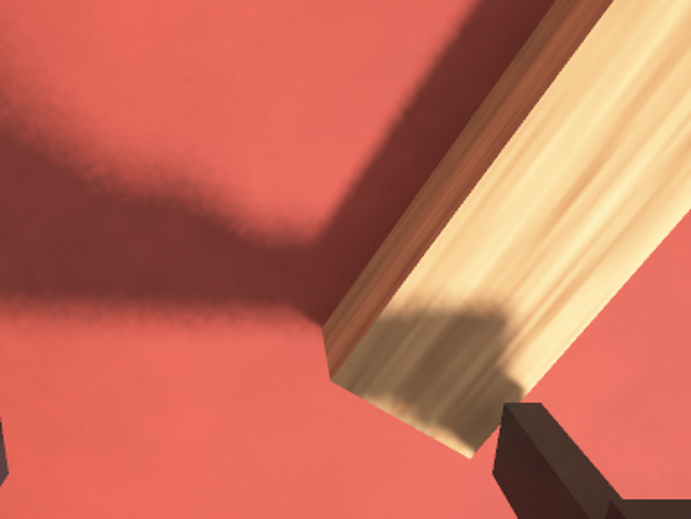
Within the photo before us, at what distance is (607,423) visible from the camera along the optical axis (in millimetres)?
170

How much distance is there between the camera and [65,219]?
0.132 meters

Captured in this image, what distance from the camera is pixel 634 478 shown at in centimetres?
17.8

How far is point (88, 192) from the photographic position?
0.130 m

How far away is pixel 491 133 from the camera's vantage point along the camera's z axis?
121 millimetres

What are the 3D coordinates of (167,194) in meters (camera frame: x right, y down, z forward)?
(-0.044, -0.016, 0.133)

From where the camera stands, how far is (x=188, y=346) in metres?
0.147

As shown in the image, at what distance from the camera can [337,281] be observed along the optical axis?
0.146 m

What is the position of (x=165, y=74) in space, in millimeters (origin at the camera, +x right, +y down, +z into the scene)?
(-42, -43, 124)

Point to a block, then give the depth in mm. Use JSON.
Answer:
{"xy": [588, 153], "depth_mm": 115}

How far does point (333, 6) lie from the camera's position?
124mm
